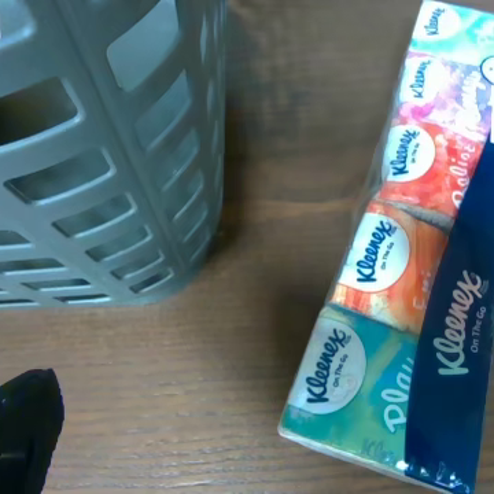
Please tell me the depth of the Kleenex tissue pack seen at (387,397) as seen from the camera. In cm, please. ~16.6 cm.
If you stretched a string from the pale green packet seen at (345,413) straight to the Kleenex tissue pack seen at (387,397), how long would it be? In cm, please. ~1.7 cm.
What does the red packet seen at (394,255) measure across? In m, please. ~0.036 m.
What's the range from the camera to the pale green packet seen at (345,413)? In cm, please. ~16.4 cm.
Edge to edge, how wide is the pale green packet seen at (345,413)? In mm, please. ~42 mm.
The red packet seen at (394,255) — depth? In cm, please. ~18.9 cm.
